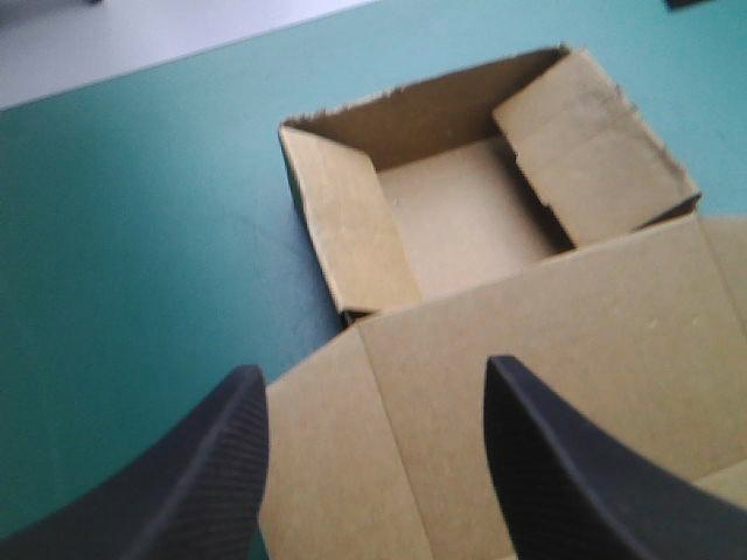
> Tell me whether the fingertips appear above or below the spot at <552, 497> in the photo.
above
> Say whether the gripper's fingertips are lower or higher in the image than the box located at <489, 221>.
lower
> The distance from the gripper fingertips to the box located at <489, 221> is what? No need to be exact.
17 inches
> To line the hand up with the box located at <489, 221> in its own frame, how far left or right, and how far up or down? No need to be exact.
right: 5 inches / down: 4 inches
